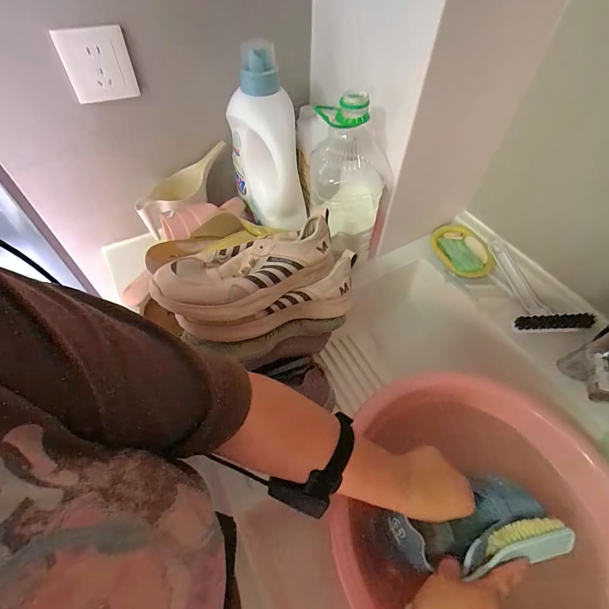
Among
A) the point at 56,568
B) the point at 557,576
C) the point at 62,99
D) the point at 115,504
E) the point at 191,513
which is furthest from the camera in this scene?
the point at 62,99

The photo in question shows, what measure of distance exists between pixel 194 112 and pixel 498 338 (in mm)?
655

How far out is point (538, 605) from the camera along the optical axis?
1.318 ft

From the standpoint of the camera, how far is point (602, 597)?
0.390 metres

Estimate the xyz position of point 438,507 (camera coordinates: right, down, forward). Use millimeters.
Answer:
(158, 239, 401)

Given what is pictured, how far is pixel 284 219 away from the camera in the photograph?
0.618m

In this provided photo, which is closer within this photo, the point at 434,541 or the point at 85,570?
the point at 85,570

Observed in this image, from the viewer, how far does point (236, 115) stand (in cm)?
54.8

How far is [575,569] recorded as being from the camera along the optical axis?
41.3 cm

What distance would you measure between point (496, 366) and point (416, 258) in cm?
25.2

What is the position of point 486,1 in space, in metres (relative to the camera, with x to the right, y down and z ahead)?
(0.220, -0.367, 0.411)

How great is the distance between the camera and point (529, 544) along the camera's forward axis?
0.403 metres

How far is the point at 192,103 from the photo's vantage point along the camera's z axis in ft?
1.762

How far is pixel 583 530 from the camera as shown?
43.4 centimetres

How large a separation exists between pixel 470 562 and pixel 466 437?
17.0 cm

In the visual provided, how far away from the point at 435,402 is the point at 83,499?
48.9 cm

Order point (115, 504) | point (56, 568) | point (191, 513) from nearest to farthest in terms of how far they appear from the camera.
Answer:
point (56, 568) → point (115, 504) → point (191, 513)

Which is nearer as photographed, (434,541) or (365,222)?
(434,541)

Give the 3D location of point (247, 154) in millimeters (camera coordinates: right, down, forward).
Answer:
(-99, -261, 591)

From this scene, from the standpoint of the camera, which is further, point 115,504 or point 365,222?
point 365,222

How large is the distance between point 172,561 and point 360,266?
22.73 inches

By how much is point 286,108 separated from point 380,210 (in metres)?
0.219

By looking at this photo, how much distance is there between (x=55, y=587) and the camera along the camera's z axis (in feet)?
0.494
